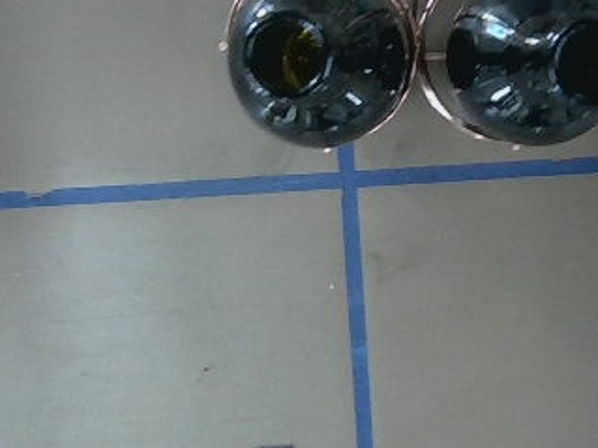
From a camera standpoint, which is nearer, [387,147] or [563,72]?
[563,72]

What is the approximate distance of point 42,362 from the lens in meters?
0.546

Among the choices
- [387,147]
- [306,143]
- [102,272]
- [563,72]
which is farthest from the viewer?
[102,272]

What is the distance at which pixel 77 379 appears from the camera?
1.790 feet

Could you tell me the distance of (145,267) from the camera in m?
0.529

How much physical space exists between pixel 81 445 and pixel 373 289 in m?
0.202

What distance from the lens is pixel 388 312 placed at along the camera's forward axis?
0.516m

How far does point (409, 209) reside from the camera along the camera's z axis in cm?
50.4

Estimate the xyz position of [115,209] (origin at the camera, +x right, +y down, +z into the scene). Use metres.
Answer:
(-0.107, -0.009, 0.525)

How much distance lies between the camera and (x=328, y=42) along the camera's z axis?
9.52 inches

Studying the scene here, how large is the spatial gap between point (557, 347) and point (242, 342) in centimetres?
18.7

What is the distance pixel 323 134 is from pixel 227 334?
0.225m

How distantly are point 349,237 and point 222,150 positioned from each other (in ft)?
0.295

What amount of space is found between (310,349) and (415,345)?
0.063 meters

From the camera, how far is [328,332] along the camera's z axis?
523 millimetres

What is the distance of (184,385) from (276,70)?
1.086 feet

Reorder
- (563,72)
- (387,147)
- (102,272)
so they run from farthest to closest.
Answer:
(102,272), (387,147), (563,72)

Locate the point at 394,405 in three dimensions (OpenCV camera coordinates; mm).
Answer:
(58, 109, 525)

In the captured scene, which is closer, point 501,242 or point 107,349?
point 501,242

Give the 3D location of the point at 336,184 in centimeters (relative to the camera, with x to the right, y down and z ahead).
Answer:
(2.2, -2.3, 50.7)

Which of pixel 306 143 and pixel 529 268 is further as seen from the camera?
pixel 529 268

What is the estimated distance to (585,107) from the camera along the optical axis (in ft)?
0.928

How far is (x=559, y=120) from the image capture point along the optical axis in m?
0.307
